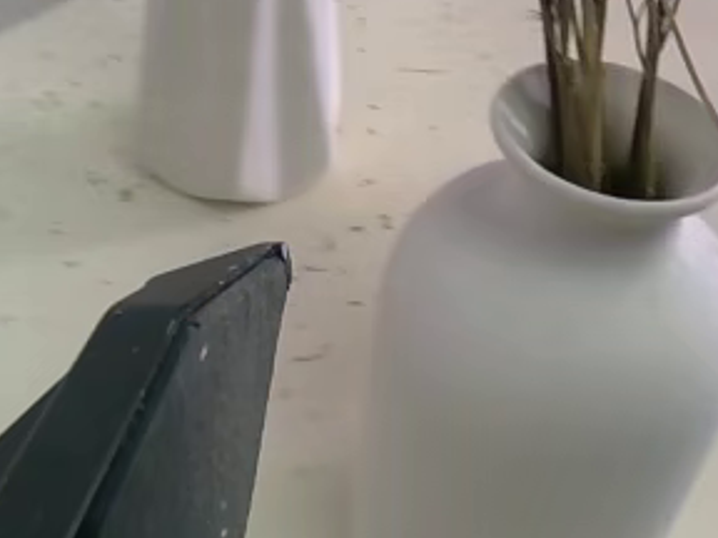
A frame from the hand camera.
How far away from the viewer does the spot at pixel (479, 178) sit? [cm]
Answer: 18.8 cm
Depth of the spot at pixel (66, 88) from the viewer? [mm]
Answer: 387 mm
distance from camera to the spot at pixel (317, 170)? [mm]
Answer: 352 mm
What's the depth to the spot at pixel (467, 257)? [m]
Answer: 0.177 m
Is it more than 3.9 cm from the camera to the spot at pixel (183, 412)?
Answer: yes
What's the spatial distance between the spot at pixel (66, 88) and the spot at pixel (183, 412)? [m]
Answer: 0.335 m
